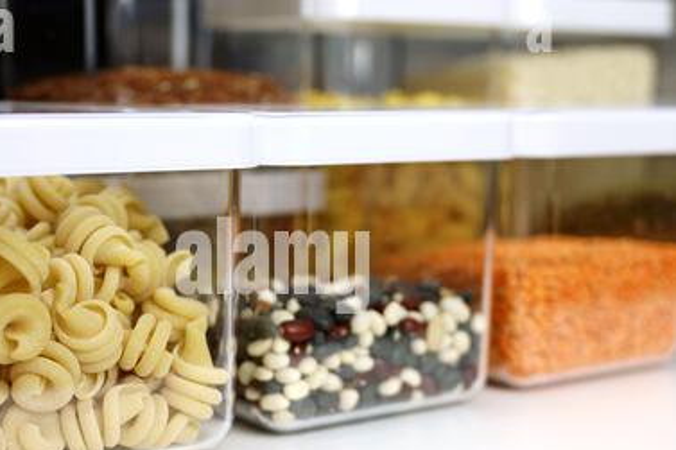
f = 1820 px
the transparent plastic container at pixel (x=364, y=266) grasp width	4 in.
